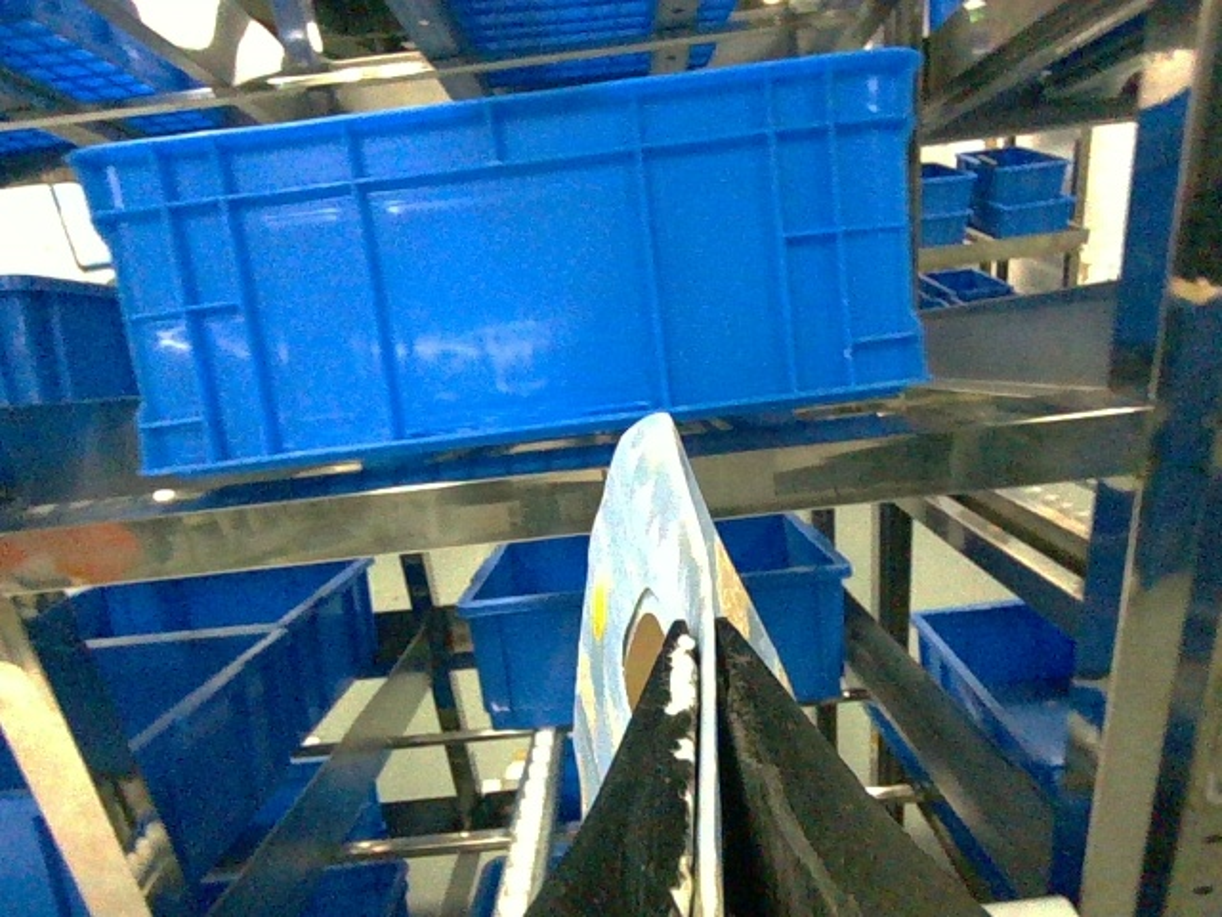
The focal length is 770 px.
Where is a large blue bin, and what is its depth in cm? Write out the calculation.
Position in the image: (518, 249)
Endpoints: (124, 318), (908, 218)
Span in the image = √((908 − 124)² + (318 − 218)²) = 790 px
Actual span ≈ 39.0 cm
Distance from the camera = focal length × actual span ÷ span in the image = 770 × 39.0 ÷ 790 = 38.0 cm
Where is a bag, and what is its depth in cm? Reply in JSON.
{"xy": [638, 554], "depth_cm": 14.3}
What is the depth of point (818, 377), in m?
0.393
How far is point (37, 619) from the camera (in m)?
0.435
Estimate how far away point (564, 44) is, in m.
0.802
